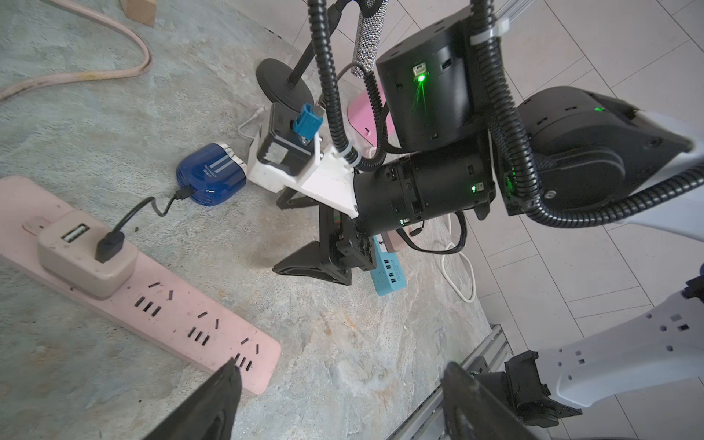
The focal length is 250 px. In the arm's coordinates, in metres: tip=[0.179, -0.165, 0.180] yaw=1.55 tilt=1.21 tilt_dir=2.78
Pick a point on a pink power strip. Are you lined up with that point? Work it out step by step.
Pink power strip: pixel (171, 316)
Spot straight below the gripper: (203, 395)
Offset right in the picture: about -0.043 m
Offset up in the picture: about 0.048 m
Picture right, in the arm's axes = (cos(yaw), sin(yaw)) = (cos(1.55), sin(1.55)) = (0.021, 1.000)
Picture up, in the arm's axes = (-sin(yaw), cos(yaw)) = (-1.000, 0.021)
Move = offset right * picture right + offset up * picture up = -0.043 * (0.021, 1.000) + 0.048 * (-1.000, 0.021) = (-0.049, -0.042) m
Target = tip + move = (0.179, -0.165) + (-0.049, -0.042) = (0.130, -0.207) m
Distance to move = sqrt((-0.049)^2 + (-0.042)^2) = 0.065 m
Lined up (within 0.02 m)? 0.065 >= 0.02, so no
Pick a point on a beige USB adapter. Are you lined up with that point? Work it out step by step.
Beige USB adapter: pixel (81, 255)
Spot straight below the gripper: (203, 395)
Offset right in the picture: about -0.106 m
Offset up in the picture: about 0.067 m
Picture right, in the arm's axes = (cos(yaw), sin(yaw)) = (cos(1.55), sin(1.55)) = (0.021, 1.000)
Picture up, in the arm's axes = (-sin(yaw), cos(yaw)) = (-1.000, 0.021)
Move = offset right * picture right + offset up * picture up = -0.106 * (0.021, 1.000) + 0.067 * (-1.000, 0.021) = (-0.069, -0.105) m
Target = tip + move = (0.179, -0.165) + (-0.069, -0.105) = (0.110, -0.270) m
Distance to move = sqrt((-0.069)^2 + (-0.105)^2) = 0.126 m
Lined up (within 0.02 m)? 0.126 >= 0.02, so no
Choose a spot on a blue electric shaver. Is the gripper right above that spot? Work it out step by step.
Blue electric shaver: pixel (211, 179)
Spot straight below the gripper: (203, 395)
Offset right in the picture: about -0.053 m (as if seen from straight overhead; perspective puts the point's pixel right of the landing spot)
Offset up in the picture: about 0.179 m
Picture right, in the arm's axes = (cos(yaw), sin(yaw)) = (cos(1.55), sin(1.55)) = (0.021, 1.000)
Picture up, in the arm's axes = (-sin(yaw), cos(yaw)) = (-1.000, 0.021)
Move = offset right * picture right + offset up * picture up = -0.053 * (0.021, 1.000) + 0.179 * (-1.000, 0.021) = (-0.180, -0.049) m
Target = tip + move = (0.179, -0.165) + (-0.180, -0.049) = (-0.001, -0.214) m
Distance to move = sqrt((-0.180)^2 + (-0.049)^2) = 0.187 m
Lined up (within 0.02 m)? 0.187 >= 0.02, so no
